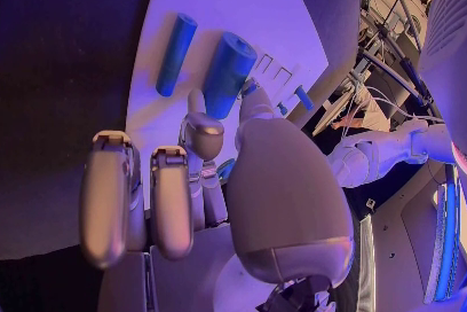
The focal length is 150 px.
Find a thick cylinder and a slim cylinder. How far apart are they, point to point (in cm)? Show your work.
Thick cylinder: at (229, 75), depth ≈ 12.1 cm
Slim cylinder: at (175, 54), depth ≈ 9.4 cm
Gap across the image ≈ 3.7 cm
Depth gap = 12.1 - 9.4 = 2.7 cm
Straight-line distance = sqrt(gap across the image^2 + depth gap^2) = sqrt(3.7^2 + 2.7^2) = 4.6 cm
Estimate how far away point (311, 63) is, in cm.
26.3
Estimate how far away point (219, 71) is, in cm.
12.2
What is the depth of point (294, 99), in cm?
32.5
